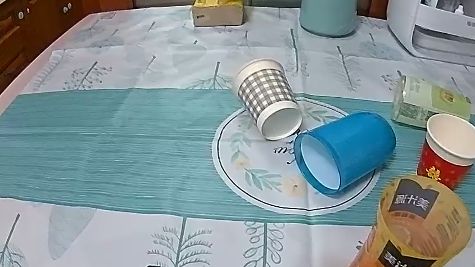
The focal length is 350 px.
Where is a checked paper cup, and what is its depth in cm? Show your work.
Position in the image: (267, 98)
Edges: (245, 109), (291, 90)
Span in pixels = sqrt((291 - 245)^2 + (109 - 90)^2) = 50 px
Real span: about 5.9 cm
Distance from the camera = focal length * real span / span in pixels = 350 * 5.9 / 50 = 41.3 cm
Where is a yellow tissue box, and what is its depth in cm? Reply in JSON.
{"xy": [221, 5], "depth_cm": 61.2}
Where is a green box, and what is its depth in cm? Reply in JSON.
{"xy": [434, 98], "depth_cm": 41.5}
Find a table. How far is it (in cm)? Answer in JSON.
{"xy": [3, 193], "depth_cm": 32.7}
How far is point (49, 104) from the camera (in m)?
0.447
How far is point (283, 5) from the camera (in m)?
0.779
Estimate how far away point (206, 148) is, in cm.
40.0
